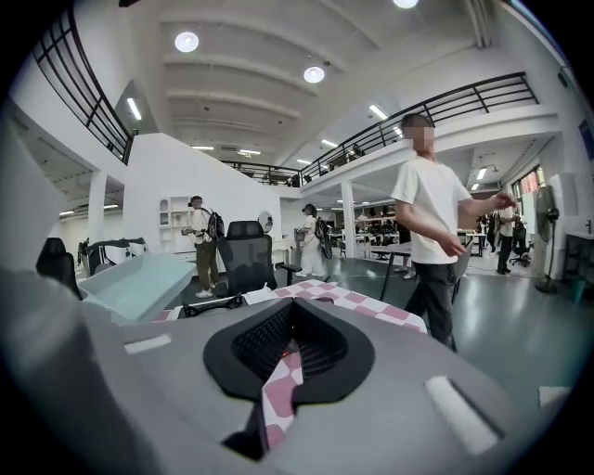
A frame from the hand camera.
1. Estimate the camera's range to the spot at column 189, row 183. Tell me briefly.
It's about 2.68 metres away.
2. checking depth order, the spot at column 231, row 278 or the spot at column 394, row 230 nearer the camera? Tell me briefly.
The spot at column 231, row 278 is the nearer one.
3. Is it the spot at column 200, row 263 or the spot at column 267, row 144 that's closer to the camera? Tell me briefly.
The spot at column 200, row 263.
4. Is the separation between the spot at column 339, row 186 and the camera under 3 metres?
no
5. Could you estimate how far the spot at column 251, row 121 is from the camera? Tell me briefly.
5.59 metres or so.
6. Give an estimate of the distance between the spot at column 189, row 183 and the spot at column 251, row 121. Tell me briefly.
Around 5.13 metres.
